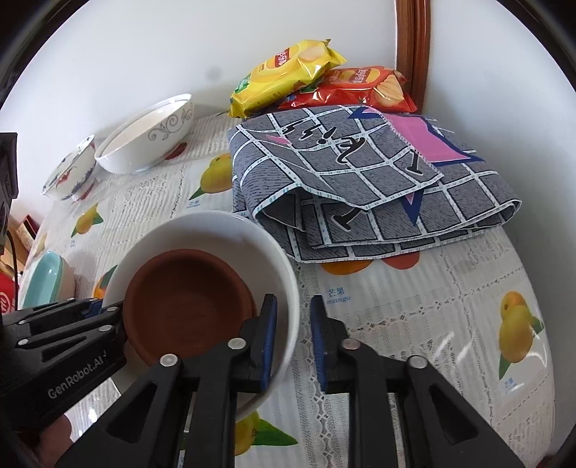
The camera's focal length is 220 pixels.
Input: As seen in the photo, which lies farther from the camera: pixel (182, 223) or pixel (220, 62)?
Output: Pixel (220, 62)
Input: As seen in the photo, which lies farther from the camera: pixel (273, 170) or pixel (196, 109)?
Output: Pixel (196, 109)
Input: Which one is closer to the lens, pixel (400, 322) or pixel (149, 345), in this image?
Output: Pixel (149, 345)
